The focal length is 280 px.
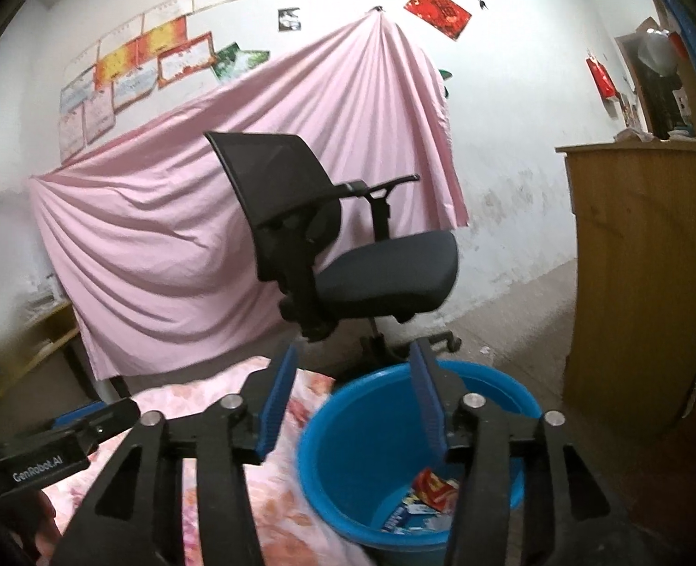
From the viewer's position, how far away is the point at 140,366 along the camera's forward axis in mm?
952

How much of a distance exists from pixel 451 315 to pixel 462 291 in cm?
12.5

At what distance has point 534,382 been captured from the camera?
2.575 feet

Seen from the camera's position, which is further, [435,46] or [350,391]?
[435,46]

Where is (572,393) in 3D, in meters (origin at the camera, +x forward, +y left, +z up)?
(0.592, -0.659, -0.330)

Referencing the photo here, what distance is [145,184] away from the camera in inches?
33.07

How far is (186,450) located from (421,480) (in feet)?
1.547

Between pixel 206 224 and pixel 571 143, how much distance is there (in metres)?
2.084

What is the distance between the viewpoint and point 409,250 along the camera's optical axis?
72.3cm

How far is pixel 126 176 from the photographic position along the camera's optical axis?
2.678ft

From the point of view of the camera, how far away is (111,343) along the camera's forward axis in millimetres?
897

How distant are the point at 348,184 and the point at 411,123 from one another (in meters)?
0.790

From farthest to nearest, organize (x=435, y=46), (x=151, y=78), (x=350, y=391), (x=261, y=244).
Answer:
(x=435, y=46) > (x=151, y=78) > (x=261, y=244) > (x=350, y=391)

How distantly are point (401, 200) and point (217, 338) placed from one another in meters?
0.922

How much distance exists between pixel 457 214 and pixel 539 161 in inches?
30.43

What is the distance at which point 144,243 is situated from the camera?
89.2 centimetres

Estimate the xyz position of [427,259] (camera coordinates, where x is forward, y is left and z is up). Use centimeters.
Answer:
(64.7, -18.8, 5.5)

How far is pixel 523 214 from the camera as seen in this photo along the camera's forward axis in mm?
1263

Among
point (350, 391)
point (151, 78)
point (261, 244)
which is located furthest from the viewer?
point (151, 78)

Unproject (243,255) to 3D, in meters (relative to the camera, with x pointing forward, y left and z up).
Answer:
(0.991, 0.384, 0.099)

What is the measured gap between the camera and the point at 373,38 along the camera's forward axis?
0.879 metres

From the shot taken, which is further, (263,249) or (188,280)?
(188,280)

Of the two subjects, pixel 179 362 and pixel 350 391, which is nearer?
pixel 350 391
